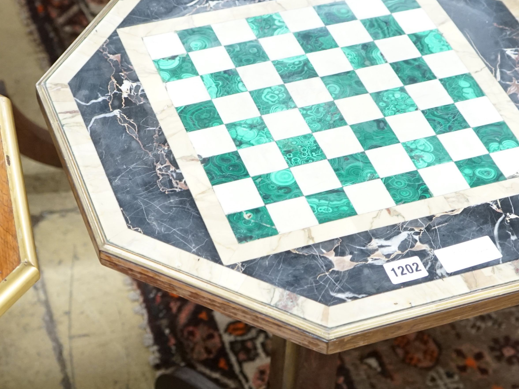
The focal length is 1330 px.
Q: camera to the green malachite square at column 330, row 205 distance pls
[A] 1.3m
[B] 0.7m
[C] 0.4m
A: A
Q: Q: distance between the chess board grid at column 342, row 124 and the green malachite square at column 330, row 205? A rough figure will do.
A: 0.1m
